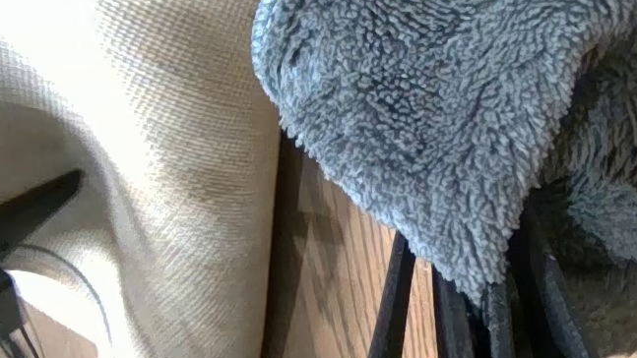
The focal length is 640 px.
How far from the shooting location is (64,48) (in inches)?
12.02

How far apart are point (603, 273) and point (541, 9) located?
0.184ft

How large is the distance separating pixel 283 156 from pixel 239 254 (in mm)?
65

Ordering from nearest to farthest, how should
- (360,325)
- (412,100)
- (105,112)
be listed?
(412,100)
(105,112)
(360,325)

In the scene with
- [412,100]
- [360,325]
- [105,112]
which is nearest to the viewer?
[412,100]

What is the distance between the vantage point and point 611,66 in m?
0.112

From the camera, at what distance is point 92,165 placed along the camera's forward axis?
0.368m

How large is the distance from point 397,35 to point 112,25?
0.198m

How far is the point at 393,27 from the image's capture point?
11.4cm

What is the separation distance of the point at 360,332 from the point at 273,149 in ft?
0.420

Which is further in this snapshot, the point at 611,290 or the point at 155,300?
the point at 155,300

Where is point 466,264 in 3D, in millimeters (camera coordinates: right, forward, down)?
(23, 94, 13)

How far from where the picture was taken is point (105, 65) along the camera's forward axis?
0.295m

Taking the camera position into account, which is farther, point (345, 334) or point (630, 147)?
point (345, 334)

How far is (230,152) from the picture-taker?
0.325 meters

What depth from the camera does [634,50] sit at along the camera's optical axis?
112 mm

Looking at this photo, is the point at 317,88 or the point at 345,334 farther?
the point at 345,334

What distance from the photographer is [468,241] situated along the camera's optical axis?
9.5cm

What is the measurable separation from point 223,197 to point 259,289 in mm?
85

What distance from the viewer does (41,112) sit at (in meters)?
0.350

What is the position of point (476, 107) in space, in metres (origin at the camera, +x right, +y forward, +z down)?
(0.026, 0.101, -0.012)

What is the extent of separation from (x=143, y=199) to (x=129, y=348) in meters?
0.128

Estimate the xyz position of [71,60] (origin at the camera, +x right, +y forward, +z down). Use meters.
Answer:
(-0.109, 0.308, -0.053)
